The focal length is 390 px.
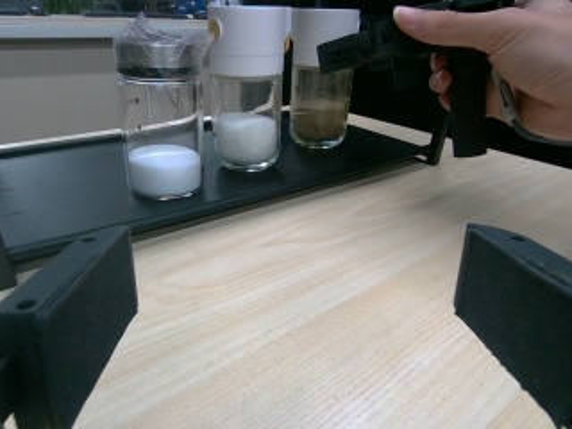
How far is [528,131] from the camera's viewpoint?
0.26m

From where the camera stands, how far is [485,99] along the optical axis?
293 millimetres

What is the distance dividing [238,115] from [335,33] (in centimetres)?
12.1

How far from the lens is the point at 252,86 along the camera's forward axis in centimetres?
29.7

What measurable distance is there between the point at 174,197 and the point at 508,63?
0.23 meters

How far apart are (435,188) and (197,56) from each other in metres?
0.23

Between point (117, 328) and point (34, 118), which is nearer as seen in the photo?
point (117, 328)

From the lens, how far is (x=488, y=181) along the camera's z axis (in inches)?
14.89

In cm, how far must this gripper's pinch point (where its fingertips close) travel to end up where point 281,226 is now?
16.2

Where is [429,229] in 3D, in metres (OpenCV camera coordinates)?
(0.103, 0.011, 0.285)

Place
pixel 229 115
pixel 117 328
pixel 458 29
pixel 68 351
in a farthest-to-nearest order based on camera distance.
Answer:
pixel 229 115 → pixel 458 29 → pixel 117 328 → pixel 68 351

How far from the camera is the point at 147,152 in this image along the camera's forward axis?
0.26 m

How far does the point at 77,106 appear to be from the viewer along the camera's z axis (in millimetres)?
1482

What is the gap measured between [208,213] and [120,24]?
1525mm

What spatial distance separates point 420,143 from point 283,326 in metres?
0.37

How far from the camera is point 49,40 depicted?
133.6cm

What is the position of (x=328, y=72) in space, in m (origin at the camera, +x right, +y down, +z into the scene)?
(0.032, -0.111, 0.306)

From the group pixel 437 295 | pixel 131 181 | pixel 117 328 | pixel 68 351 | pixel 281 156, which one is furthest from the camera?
pixel 281 156

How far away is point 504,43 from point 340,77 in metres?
0.16

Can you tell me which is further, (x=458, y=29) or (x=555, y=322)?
(x=458, y=29)

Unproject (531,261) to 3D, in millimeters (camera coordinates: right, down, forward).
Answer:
(48, 9, 78)

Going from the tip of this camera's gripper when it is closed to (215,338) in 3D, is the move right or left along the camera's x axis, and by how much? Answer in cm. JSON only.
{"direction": "left", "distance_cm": 3.6}

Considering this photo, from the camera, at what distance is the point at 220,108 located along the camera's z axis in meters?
0.31

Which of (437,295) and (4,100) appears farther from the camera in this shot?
(4,100)

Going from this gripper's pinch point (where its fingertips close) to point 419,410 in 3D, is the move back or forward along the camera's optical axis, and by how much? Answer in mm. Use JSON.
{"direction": "forward", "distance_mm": 37}

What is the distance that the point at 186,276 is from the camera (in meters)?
0.22

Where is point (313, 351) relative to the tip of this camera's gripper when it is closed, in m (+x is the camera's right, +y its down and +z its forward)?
(0.009, 0.053, 0.060)
